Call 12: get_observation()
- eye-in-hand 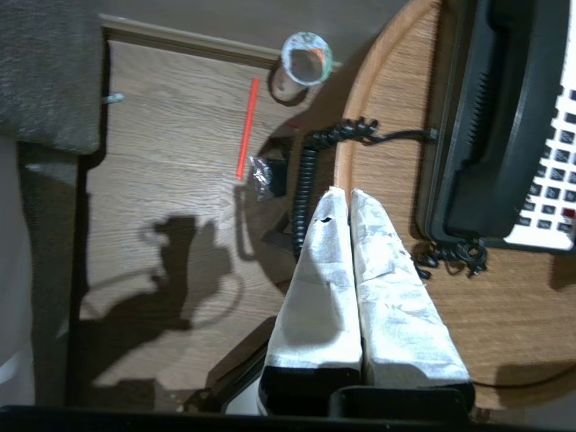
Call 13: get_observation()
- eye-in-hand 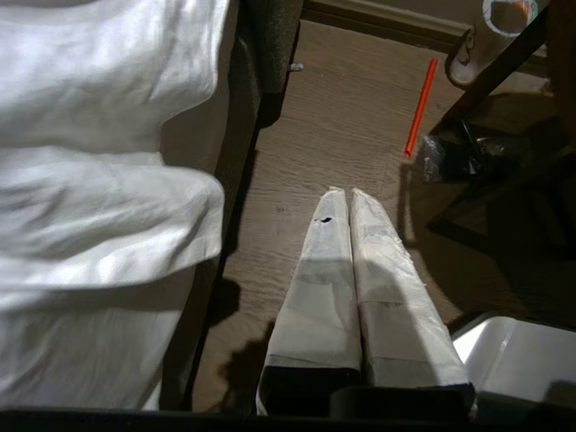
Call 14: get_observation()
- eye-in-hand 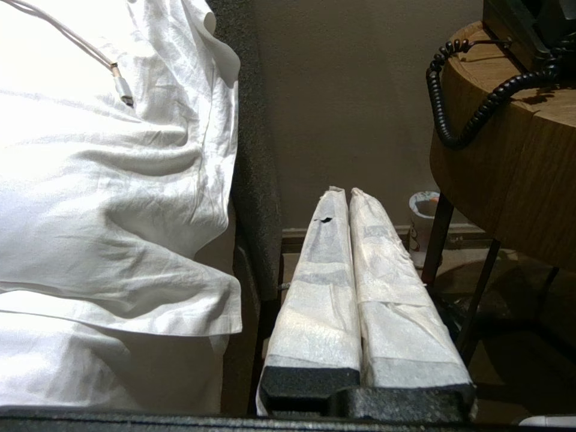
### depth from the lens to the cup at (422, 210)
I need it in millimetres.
That's 918 millimetres.

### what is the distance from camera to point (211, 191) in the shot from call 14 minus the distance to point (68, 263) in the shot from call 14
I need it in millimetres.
The gap is 136 millimetres.

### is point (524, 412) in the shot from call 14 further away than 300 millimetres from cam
Yep

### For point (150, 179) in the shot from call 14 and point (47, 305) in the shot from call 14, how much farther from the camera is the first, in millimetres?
Roughly 69 millimetres farther from the camera.

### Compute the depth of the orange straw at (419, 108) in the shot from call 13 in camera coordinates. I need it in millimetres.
About 817 millimetres from the camera.

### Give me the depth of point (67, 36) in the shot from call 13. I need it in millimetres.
Roughly 171 millimetres.

